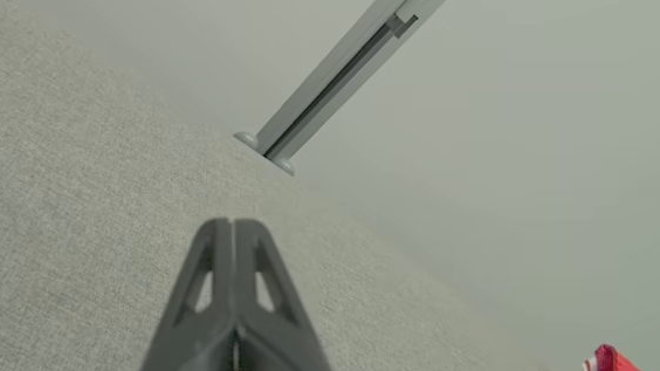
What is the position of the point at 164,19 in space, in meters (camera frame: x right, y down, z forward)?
(-0.212, -0.214, 0.713)

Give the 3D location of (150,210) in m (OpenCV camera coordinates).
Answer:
(-0.096, 0.013, 0.295)

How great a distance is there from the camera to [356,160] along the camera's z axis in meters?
0.86

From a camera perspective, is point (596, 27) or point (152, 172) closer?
point (152, 172)

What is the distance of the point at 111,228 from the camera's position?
262mm

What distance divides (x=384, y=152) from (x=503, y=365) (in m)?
0.41

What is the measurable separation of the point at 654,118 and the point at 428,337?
614mm

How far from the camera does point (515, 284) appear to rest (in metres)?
1.01

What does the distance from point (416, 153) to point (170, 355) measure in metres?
0.80

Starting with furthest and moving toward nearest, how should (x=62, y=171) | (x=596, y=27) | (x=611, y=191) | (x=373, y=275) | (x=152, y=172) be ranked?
(x=611, y=191) > (x=596, y=27) > (x=373, y=275) > (x=152, y=172) > (x=62, y=171)

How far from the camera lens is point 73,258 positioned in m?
0.23

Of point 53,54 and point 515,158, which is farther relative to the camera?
point 515,158

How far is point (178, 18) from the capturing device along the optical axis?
0.71 m

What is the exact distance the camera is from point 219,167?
391 mm

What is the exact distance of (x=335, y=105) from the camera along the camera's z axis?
2.654ft

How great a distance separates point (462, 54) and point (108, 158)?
59.0cm

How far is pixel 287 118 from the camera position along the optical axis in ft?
2.67

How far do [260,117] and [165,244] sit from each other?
53.8cm

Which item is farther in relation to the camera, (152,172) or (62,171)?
(152,172)

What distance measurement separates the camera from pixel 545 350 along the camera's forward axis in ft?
3.62

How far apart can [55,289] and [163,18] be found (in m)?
0.57

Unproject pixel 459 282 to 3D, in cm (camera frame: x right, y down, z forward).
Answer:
(21.3, 16.3, 99.7)

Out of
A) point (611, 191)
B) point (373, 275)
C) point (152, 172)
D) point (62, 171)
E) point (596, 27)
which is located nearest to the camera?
point (62, 171)
